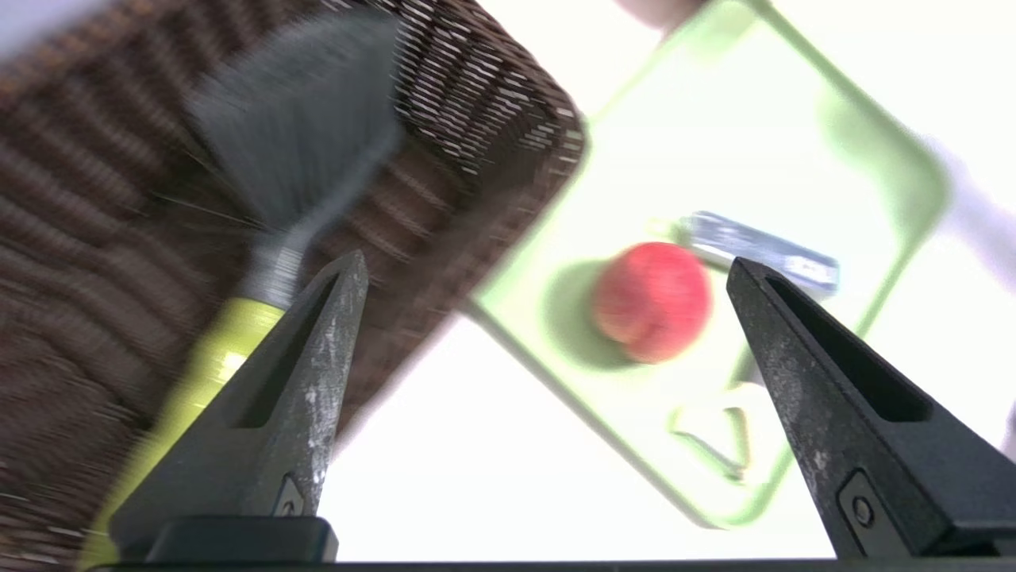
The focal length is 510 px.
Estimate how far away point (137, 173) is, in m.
0.28
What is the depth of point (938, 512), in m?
0.06
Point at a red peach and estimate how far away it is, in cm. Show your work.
Pixel: (654, 295)
Endpoints: (612, 261), (696, 337)
Size in pixels = √((696 - 612)² + (337 - 261)²) = 113 px
Actual size ≈ 6.5 cm
Distance = focal length · actual size / size in pixels = 510 · 6.5 / 113 = 29.3 cm
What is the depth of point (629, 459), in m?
0.33
